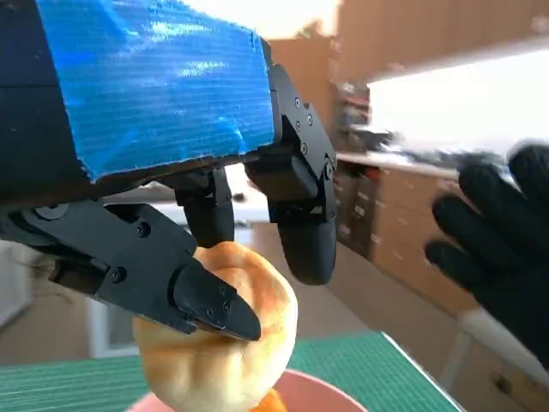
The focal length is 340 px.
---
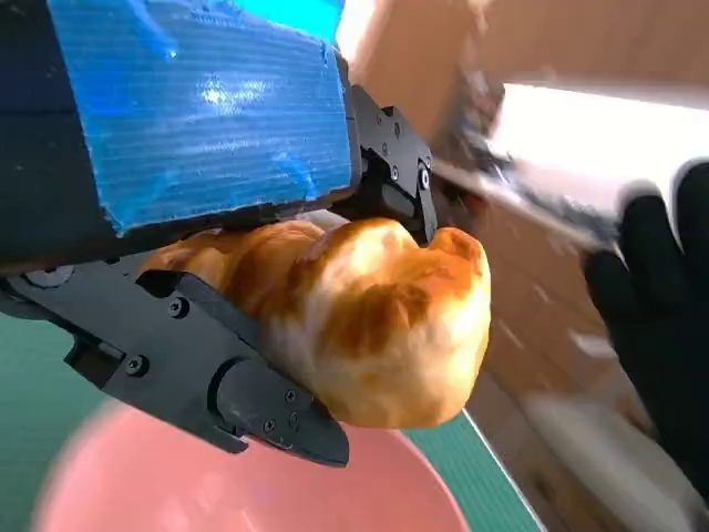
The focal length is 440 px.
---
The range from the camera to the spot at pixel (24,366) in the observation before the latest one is 0.4 m.
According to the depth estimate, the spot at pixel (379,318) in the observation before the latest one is 1.9 m from the camera.
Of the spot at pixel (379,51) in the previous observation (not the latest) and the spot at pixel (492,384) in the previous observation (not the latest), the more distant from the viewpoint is the spot at pixel (379,51) in the previous observation (not the latest).
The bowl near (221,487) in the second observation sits 0.3 m from the camera.
